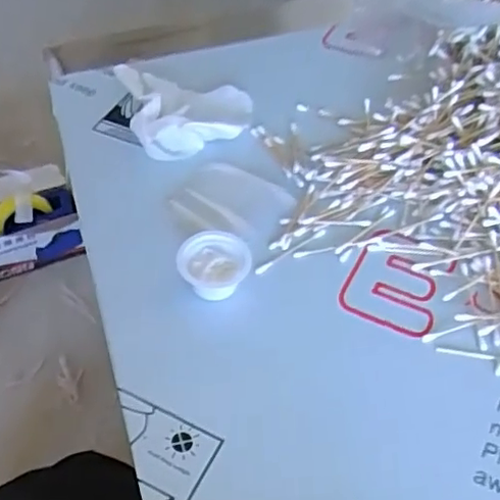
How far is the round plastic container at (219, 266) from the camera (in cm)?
47.2
